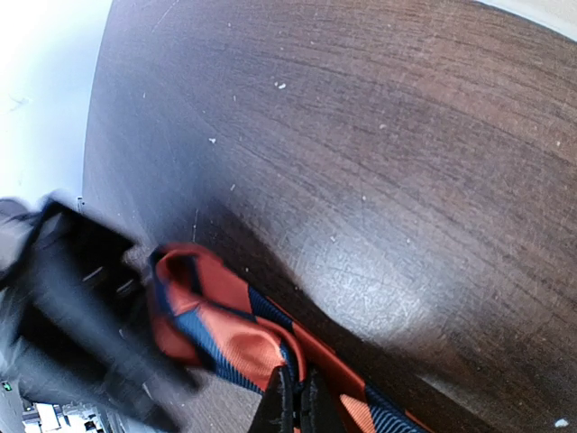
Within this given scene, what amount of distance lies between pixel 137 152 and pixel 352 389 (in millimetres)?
221

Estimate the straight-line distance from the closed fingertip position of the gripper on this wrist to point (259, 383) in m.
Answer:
0.014

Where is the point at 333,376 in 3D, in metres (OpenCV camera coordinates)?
(0.012, 0.050, 0.086)

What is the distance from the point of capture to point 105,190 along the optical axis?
1.067 feet

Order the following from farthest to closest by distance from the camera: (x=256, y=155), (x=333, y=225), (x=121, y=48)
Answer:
(x=121, y=48) → (x=256, y=155) → (x=333, y=225)

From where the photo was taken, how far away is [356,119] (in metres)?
0.081

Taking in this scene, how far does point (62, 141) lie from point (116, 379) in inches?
22.81

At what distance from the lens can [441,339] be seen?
0.218 ft

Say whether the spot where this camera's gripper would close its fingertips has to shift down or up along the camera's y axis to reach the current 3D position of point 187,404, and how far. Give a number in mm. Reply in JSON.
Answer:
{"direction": "down", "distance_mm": 89}

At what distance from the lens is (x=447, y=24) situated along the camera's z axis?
2.31 inches

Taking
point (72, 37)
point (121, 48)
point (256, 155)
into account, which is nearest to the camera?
point (256, 155)

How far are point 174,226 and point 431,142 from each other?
0.146 metres

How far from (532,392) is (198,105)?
17.1 centimetres

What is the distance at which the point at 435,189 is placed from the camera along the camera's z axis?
0.067m

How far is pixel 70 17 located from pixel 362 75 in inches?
23.23

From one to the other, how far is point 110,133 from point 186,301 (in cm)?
28.9

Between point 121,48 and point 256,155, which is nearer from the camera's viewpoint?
point 256,155

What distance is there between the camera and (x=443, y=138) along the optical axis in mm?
64

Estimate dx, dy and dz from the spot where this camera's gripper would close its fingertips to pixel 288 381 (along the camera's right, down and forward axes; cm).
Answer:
(-0.3, -0.6, -1.2)

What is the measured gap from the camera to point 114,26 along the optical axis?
1.094 feet

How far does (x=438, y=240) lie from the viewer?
0.219ft

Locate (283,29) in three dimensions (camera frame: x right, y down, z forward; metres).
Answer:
(-0.003, -0.068, 0.098)

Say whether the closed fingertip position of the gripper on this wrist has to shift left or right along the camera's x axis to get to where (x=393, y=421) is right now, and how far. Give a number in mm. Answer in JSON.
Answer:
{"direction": "right", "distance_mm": 27}

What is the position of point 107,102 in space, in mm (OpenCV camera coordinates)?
(-231, -140, 315)

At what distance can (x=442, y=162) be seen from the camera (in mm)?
65

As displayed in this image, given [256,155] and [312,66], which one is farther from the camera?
[256,155]
